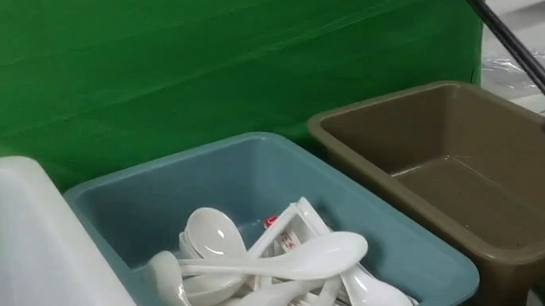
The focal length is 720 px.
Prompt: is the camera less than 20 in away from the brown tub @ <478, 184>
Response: No

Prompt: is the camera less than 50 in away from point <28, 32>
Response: Yes

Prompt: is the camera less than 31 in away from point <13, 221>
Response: Yes

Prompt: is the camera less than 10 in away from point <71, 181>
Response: No

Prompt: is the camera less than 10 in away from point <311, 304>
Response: No

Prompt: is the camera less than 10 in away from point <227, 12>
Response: No

